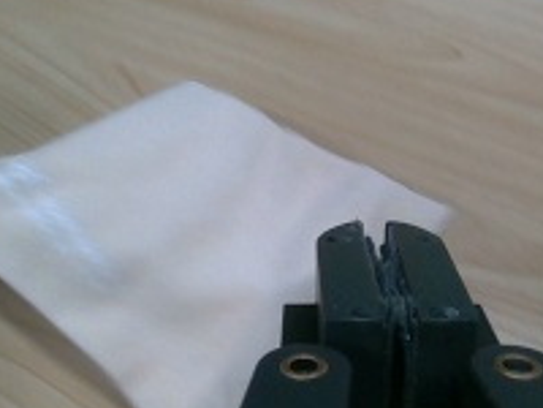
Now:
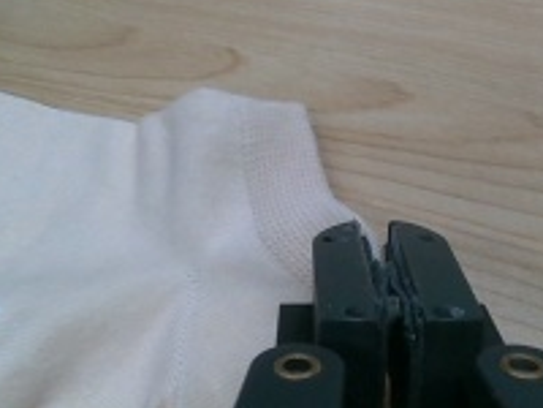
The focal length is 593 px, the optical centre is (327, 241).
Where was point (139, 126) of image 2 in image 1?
hidden
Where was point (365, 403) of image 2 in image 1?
on the gripper
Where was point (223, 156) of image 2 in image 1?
hidden
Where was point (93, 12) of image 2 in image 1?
[270, 119]
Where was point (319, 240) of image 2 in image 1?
on the gripper
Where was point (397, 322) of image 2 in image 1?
on the gripper
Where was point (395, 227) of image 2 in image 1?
on the gripper
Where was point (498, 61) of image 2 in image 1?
out of view
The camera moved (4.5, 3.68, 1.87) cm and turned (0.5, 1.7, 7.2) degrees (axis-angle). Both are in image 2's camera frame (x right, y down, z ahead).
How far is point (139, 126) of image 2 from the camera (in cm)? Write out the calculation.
In image 1: hidden, so can't triangulate
Depth ≈ 15.6 cm
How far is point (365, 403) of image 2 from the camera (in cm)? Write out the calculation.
In image 1: it moves with the camera, so can't triangulate
Depth ≈ 7.6 cm
